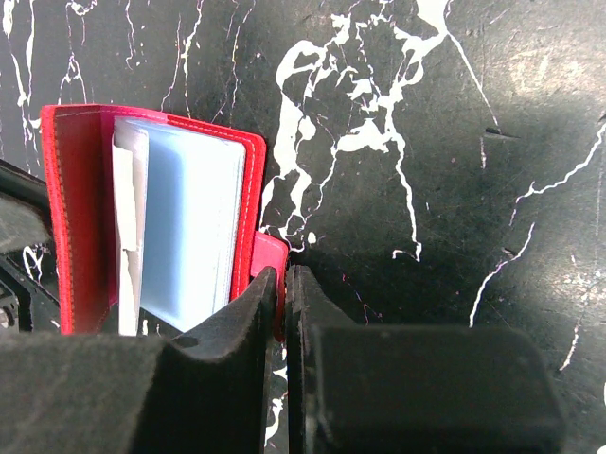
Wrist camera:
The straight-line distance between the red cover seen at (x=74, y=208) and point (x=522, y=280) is 153 mm.
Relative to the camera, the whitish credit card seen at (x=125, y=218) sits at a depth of 170 mm.
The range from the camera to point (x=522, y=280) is 116 mm.
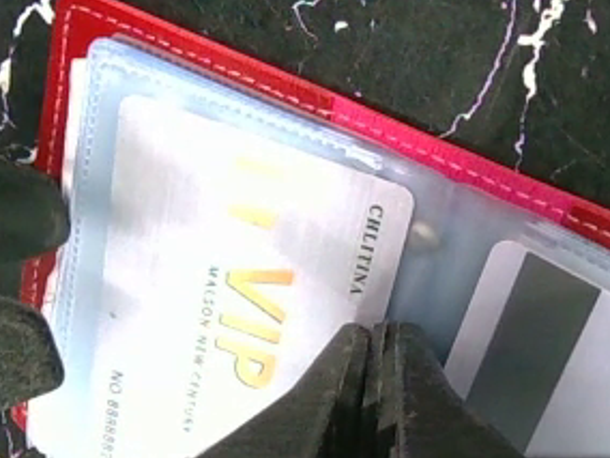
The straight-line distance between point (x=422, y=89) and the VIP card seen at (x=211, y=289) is 58 mm.
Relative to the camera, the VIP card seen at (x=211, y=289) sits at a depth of 166 mm.
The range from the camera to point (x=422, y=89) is 136 mm.
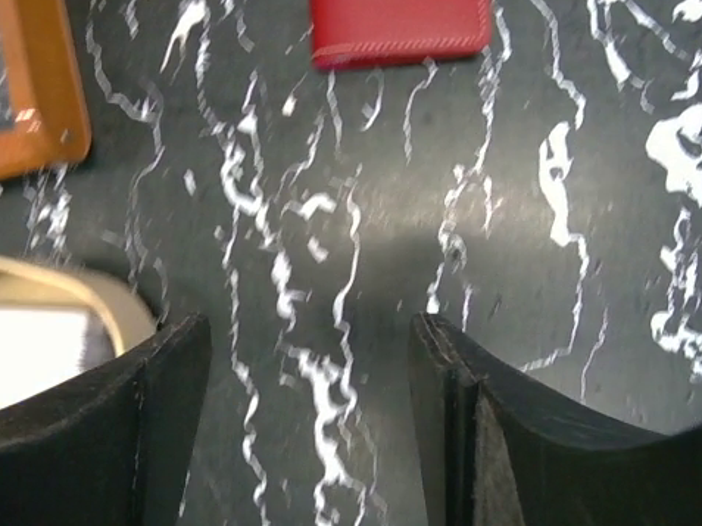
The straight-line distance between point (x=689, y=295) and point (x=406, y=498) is 154 mm.
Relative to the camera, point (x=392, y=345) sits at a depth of 266 mm.
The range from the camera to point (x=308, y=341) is 271 mm.
